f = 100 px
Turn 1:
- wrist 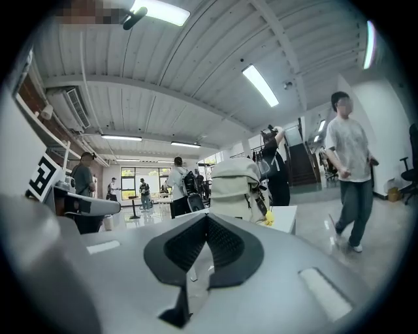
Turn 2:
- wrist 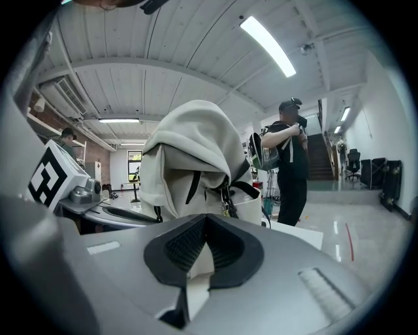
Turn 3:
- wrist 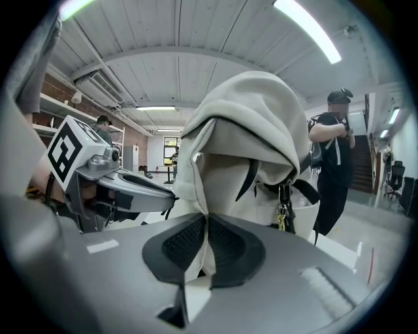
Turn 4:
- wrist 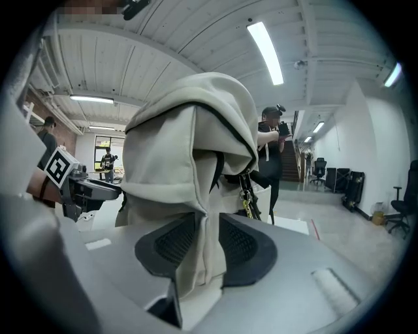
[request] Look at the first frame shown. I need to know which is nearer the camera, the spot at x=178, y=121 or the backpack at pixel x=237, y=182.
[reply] The backpack at pixel x=237, y=182.
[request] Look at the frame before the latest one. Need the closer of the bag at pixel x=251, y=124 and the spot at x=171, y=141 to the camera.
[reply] The bag at pixel x=251, y=124.
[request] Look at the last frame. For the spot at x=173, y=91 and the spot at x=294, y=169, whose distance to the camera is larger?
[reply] The spot at x=294, y=169.
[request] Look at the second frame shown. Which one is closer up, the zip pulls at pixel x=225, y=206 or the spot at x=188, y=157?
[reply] The spot at x=188, y=157.
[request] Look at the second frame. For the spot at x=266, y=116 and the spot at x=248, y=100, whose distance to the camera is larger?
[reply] The spot at x=266, y=116.
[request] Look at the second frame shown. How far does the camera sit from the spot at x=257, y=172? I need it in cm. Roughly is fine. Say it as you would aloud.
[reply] Three hundred twelve centimetres.
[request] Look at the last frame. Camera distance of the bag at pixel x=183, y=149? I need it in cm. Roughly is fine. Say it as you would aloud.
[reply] Ten centimetres.
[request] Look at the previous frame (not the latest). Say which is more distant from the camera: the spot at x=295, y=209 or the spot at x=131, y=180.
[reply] The spot at x=131, y=180.
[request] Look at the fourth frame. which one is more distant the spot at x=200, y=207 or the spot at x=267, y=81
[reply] The spot at x=267, y=81.
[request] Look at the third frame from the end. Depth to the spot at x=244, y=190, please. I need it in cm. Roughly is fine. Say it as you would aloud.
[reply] Twenty-two centimetres.
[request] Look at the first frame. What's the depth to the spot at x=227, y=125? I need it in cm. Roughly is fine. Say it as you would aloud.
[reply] Three hundred seventeen centimetres.
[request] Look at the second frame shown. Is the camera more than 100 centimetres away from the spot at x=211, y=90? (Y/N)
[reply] Y.
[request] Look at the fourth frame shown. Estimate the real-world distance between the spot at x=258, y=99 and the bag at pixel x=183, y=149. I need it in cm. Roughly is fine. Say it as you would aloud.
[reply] Three hundred forty-one centimetres.
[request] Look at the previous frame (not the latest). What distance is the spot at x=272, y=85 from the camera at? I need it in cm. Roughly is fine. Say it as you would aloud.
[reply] Nine centimetres.
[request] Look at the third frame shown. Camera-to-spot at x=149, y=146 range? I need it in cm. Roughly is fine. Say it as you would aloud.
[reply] Four hundred forty-nine centimetres.
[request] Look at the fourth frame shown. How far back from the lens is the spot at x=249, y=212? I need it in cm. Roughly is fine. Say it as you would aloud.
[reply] Sixteen centimetres.
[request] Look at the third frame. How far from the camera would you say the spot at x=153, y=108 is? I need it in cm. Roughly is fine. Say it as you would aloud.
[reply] Two hundred forty-five centimetres.
